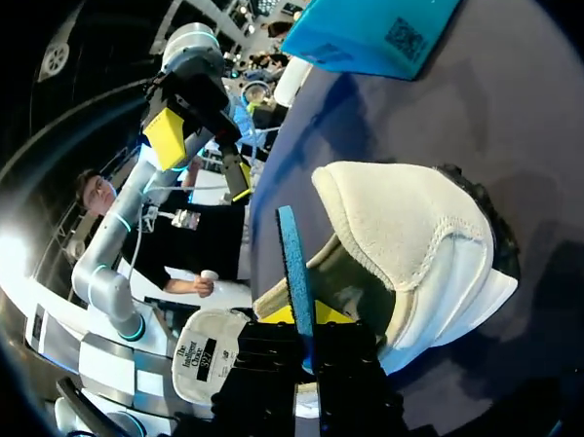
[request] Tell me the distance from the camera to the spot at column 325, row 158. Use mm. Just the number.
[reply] 340
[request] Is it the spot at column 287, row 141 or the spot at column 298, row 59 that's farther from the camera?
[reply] spot at column 298, row 59
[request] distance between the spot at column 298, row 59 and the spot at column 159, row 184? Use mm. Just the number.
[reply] 1259
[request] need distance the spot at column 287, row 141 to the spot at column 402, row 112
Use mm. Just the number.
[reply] 467
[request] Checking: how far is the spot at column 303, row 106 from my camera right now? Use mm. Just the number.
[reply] 544
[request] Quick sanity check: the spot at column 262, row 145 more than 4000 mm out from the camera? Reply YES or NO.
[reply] NO.
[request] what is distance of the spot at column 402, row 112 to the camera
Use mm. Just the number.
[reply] 185
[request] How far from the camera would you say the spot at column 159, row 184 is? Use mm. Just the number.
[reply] 593
